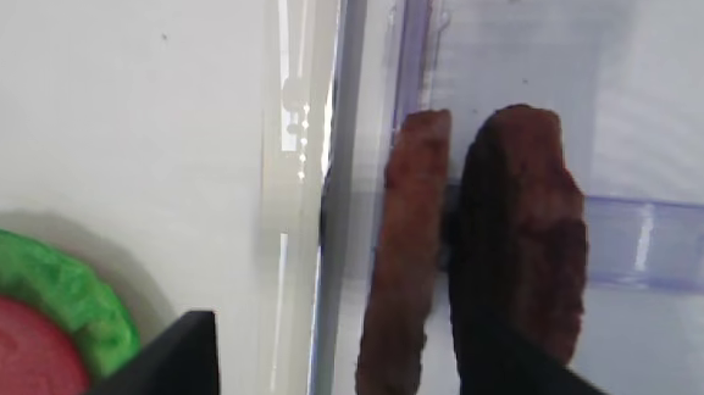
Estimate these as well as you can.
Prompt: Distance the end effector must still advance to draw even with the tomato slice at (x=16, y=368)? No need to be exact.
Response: 7 centimeters

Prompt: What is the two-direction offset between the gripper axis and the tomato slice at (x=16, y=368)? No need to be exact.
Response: 11 centimeters left, then 5 centimeters down

